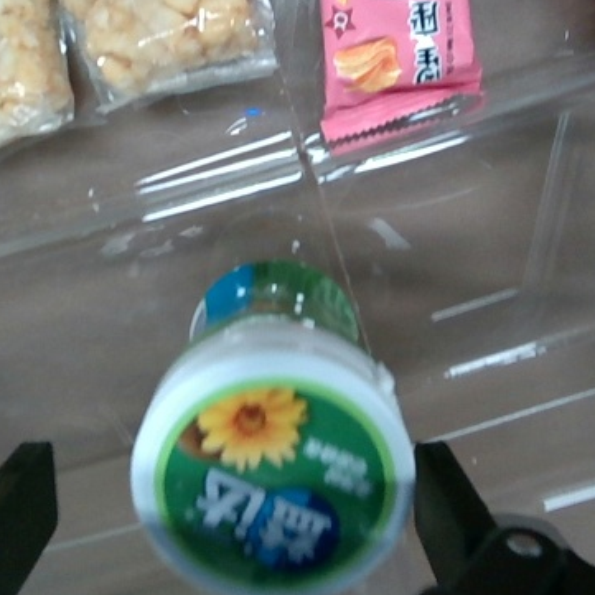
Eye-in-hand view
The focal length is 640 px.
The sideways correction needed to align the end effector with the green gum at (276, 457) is 0.4 inches right.
